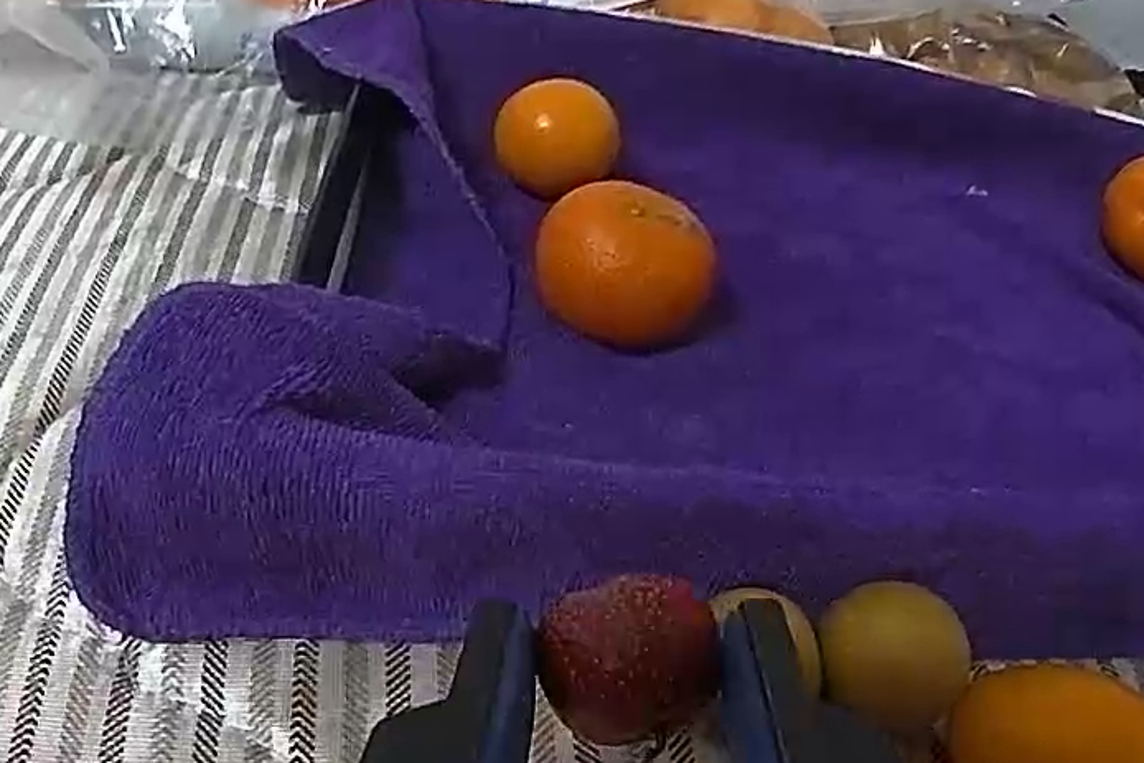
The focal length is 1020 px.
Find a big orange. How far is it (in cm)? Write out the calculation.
Position in the image: (554, 131)
Endpoints: (496, 159), (613, 111)
Apparent span = sqrt((613 - 496)^2 + (159 - 111)^2) = 126 px
Real span: about 3.4 cm
Distance from the camera = focal length * real span / apparent span = 1020 * 3.4 / 126 = 27.5 cm
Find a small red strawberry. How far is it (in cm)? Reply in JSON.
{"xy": [627, 651], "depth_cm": 11.6}
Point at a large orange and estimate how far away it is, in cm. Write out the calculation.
Position in the image: (618, 257)
Endpoints: (540, 231), (708, 298)
Apparent span = sqrt((708 - 540)^2 + (298 - 231)^2) = 181 px
Real span: about 4.0 cm
Distance from the camera = focal length * real span / apparent span = 1020 * 4.0 / 181 = 22.5 cm
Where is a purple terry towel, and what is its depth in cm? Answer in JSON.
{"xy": [930, 383], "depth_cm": 24.5}
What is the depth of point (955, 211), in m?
0.32
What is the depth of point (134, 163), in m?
0.27
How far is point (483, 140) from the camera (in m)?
0.29
